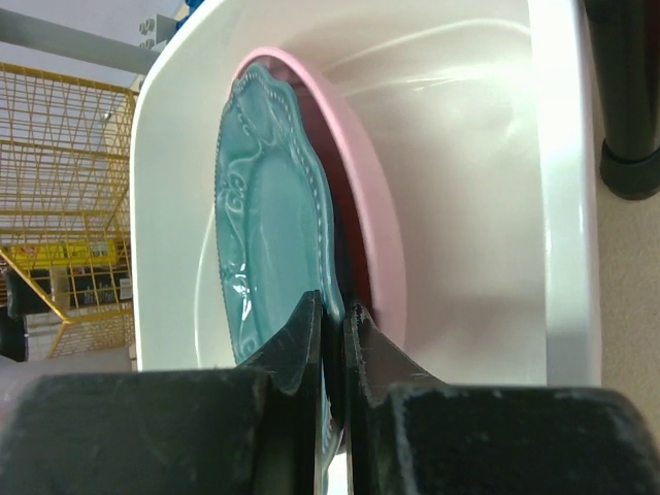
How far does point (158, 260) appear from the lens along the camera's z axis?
281 millimetres

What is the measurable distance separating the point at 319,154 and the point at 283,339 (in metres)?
0.064

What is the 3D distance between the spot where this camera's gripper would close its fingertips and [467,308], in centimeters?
6.7

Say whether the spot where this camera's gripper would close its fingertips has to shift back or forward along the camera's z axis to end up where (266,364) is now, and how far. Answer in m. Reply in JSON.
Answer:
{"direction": "back", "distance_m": 0.067}

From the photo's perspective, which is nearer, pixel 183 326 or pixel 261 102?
pixel 261 102

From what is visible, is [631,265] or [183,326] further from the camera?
[183,326]

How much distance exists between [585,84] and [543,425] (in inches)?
2.80

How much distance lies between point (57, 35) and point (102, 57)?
0.089ft

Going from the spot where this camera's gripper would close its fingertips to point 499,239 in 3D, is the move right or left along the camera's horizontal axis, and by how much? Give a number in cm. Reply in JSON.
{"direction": "right", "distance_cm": 6.8}

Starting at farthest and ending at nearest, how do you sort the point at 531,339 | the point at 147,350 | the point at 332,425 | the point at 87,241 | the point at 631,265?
the point at 87,241
the point at 147,350
the point at 531,339
the point at 631,265
the point at 332,425

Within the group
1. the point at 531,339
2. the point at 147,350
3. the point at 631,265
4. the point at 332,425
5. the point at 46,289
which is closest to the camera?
the point at 332,425

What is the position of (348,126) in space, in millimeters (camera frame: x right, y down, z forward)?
(3, -42, 134)

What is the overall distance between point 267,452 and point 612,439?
0.111ft

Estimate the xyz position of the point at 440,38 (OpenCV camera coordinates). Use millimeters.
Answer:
(42, -88, 165)

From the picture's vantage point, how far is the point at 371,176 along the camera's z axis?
5.11 inches

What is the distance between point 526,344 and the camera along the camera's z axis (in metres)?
0.161

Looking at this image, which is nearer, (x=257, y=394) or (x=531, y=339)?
(x=257, y=394)

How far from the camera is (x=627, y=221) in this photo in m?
0.137

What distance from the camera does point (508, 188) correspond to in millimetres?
164

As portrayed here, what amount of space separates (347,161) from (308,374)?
0.072 metres

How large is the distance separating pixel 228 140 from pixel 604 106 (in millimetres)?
170

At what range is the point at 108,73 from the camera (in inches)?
14.32

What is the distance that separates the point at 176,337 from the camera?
0.955 ft

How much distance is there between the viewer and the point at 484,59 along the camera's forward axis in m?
0.163

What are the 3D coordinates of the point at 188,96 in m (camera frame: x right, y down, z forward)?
(-0.092, -0.096, 0.246)

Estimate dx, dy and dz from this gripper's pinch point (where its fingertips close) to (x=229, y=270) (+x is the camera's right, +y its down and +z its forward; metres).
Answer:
(-0.065, -0.008, 0.100)

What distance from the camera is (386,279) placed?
0.128 m
